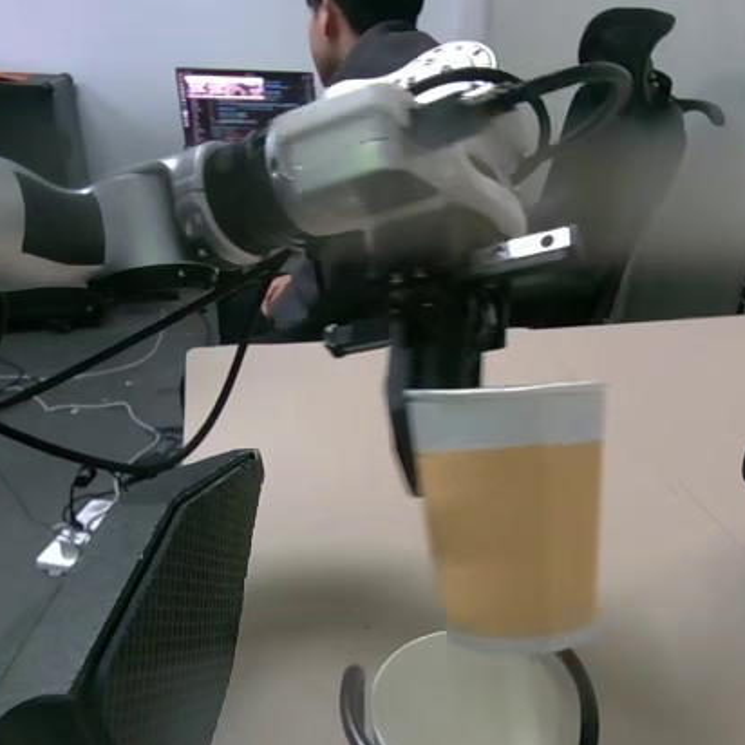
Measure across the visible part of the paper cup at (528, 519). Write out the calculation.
Physical size ≈ 6.3 cm
Edge pixels: (428, 524), (599, 516)
Apparent size = sqrt((599 - 428)^2 + (524 - 516)^2) = 171 px
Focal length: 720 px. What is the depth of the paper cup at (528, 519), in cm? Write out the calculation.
Depth = focal length * physical size / apparent size = 720 * 6.3 / 171 = 26.5 cm
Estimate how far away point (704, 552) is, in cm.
52.0
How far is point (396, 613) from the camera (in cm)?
43.8
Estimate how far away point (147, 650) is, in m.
0.065
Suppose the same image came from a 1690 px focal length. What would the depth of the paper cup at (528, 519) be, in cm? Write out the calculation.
Depth = focal length * physical size / apparent size = 1690 * 6.3 / 171 = 62.3 cm
